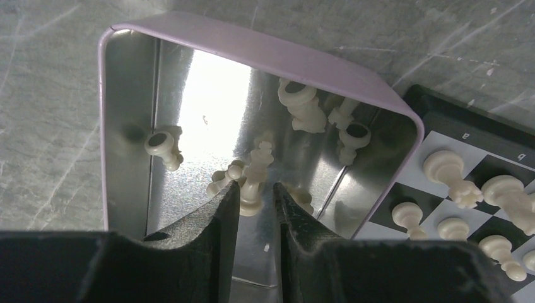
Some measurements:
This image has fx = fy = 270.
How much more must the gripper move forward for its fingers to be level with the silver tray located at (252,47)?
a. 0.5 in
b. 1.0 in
a.
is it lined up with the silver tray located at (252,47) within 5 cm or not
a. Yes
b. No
b.
